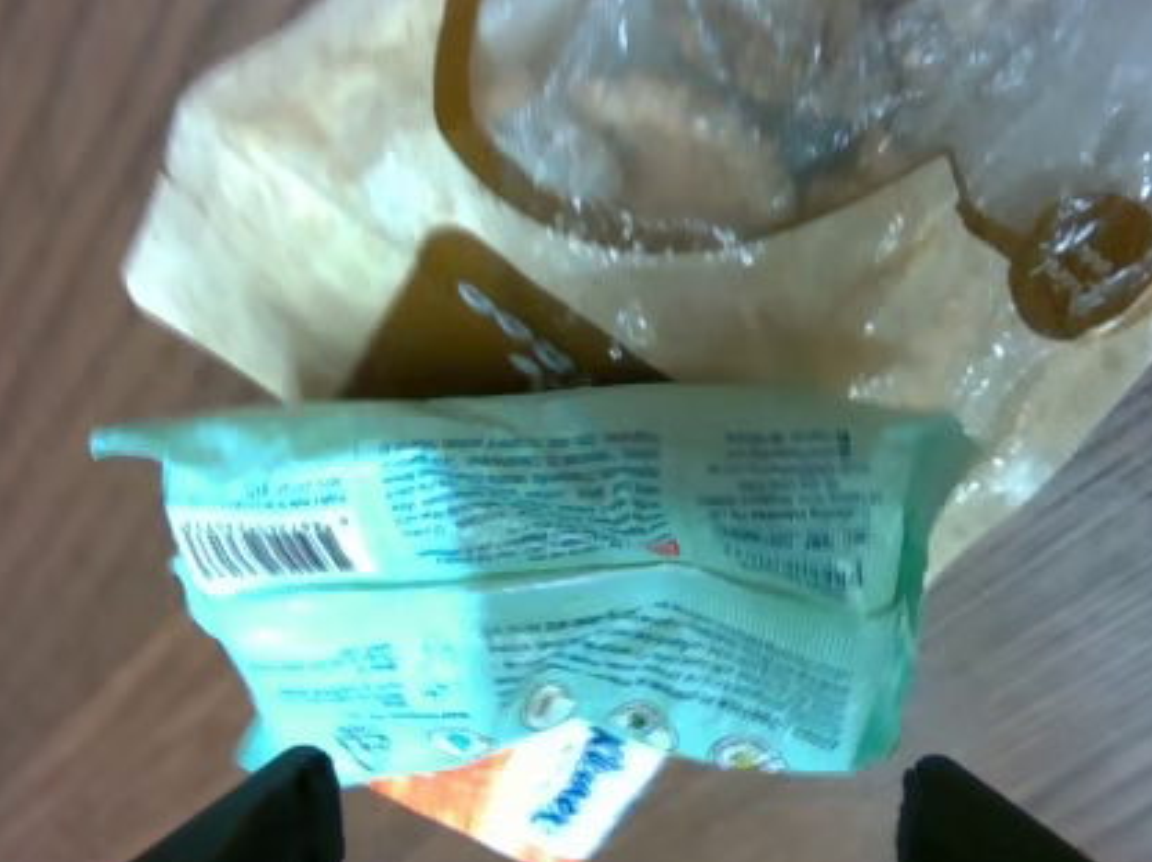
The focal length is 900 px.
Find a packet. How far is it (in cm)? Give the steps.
Location: (490, 567)
Endpoints: (189, 592), (921, 575)
Size in pixels = sqrt((921 - 189)^2 + (592 - 575)^2) = 732 px
Physical size: about 10.7 cm
Depth = focal length * physical size / size in pixels = 900 * 10.7 / 732 = 13.2 cm
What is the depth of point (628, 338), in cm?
14.5
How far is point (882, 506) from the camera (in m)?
0.122
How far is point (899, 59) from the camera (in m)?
0.123
